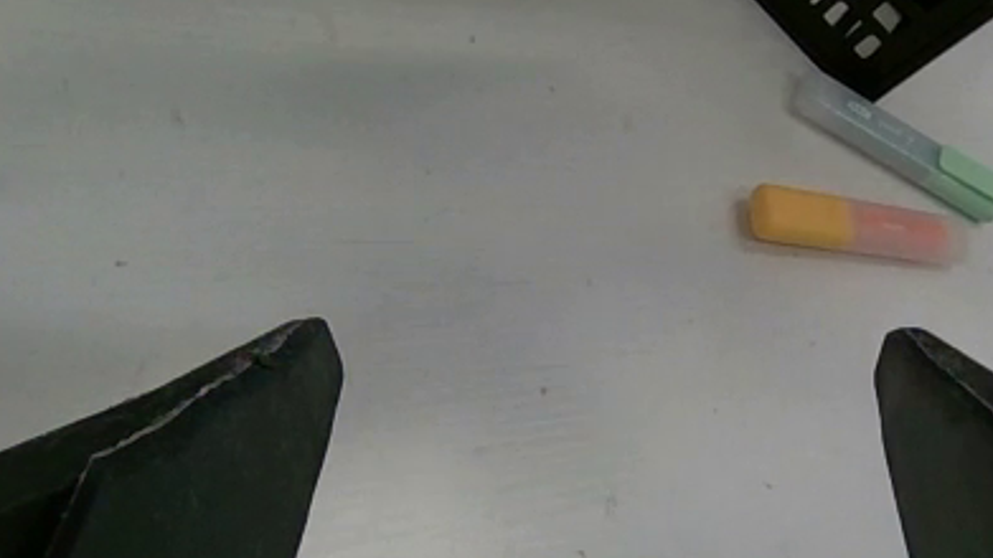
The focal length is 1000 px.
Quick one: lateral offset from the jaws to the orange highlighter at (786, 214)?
Around 6.3 cm to the right.

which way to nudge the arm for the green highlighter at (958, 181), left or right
Right, that's it.

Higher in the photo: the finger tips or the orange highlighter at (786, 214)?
In the photo, the orange highlighter at (786, 214) appears higher than the finger tips.

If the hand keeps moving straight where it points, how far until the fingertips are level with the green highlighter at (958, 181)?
Close to 23.3 cm.

